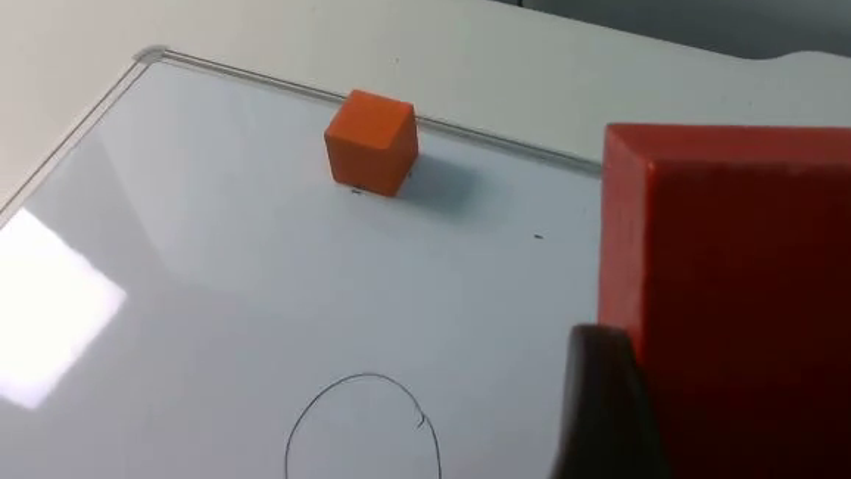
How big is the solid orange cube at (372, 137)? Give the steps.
Actual size ≈ 6.9 cm
Endpoints: (358, 188), (384, 97)
Size in pixels = √((384 - 358)² + (188 - 97)²) = 95 px
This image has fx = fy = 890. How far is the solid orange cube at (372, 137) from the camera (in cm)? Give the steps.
Depth = focal length × actual size / size in pixels = 890 × 6.9 / 95 = 64.6 cm
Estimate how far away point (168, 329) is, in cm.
58.7
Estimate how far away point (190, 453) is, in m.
0.529
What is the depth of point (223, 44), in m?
0.782
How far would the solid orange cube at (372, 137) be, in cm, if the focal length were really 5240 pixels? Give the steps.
Depth = focal length × actual size / size in pixels = 5240 × 6.9 / 95 = 380.6 cm
